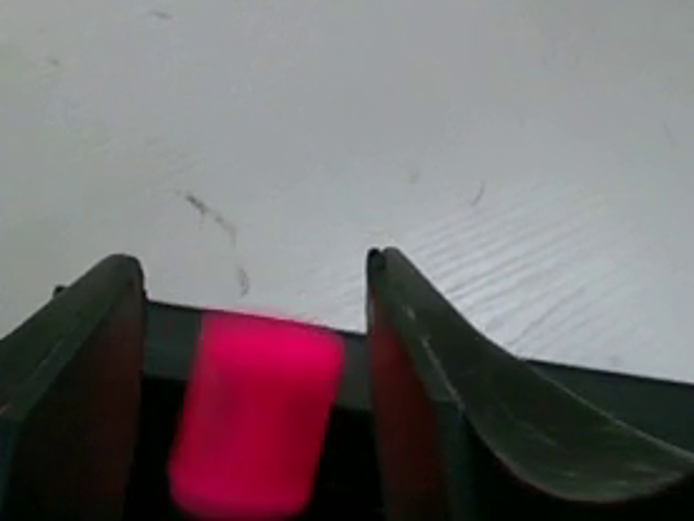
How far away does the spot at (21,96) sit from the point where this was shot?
Around 35.9 cm.
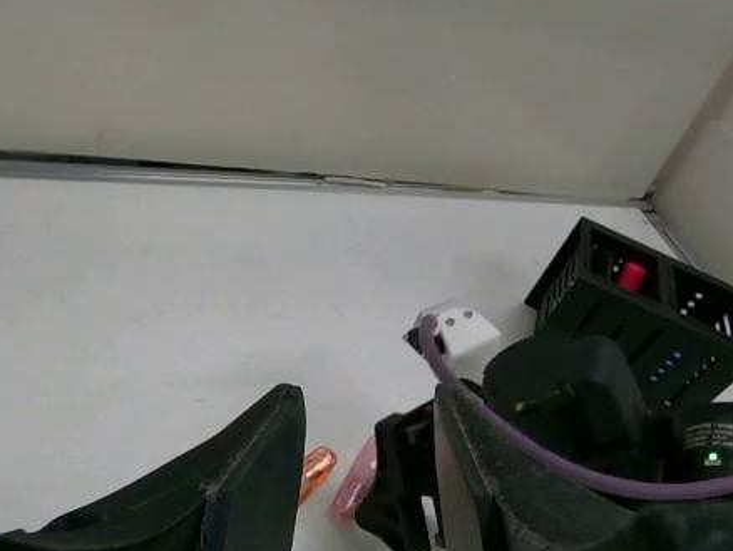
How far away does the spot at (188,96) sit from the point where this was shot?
Around 69.1 cm.
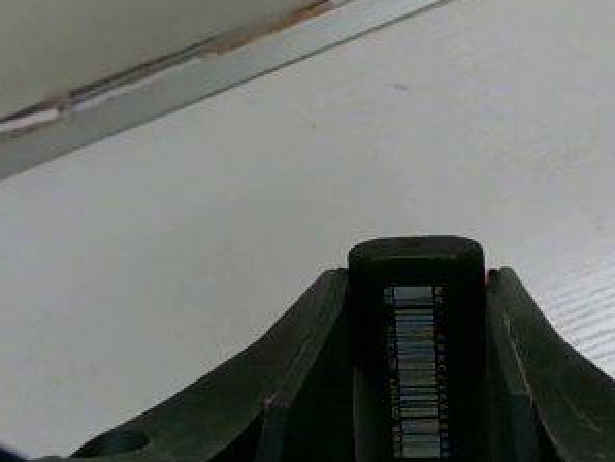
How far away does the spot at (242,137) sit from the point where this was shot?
Around 40.4 cm.
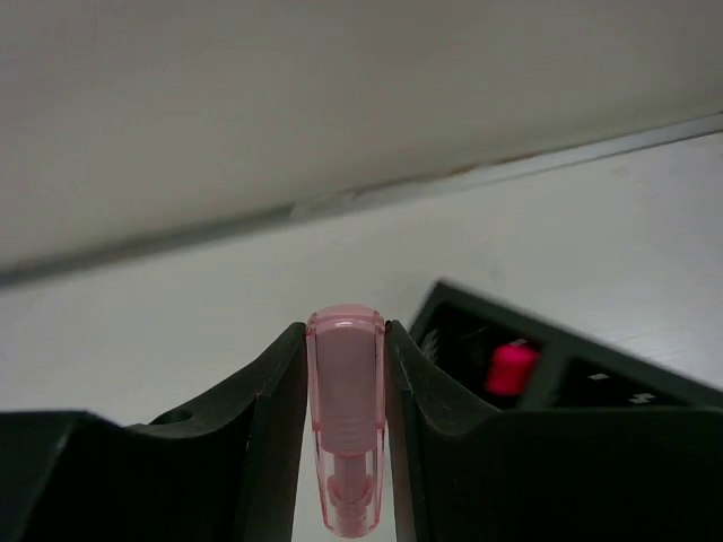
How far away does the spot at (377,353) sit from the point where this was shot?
Around 13.7 cm.
